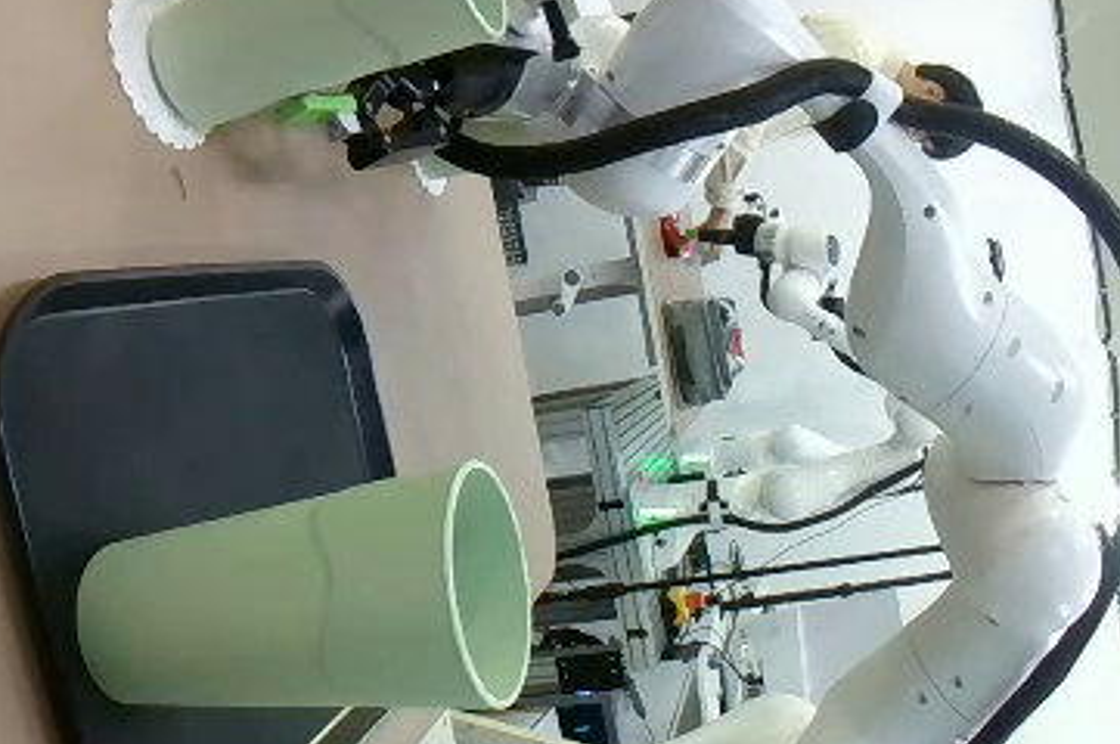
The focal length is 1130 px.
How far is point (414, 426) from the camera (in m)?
0.79
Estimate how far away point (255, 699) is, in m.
0.39
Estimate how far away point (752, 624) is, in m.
2.73
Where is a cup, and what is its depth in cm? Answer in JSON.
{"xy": [380, 596], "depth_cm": 35.0}
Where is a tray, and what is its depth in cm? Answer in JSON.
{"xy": [159, 395], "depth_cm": 47.1}
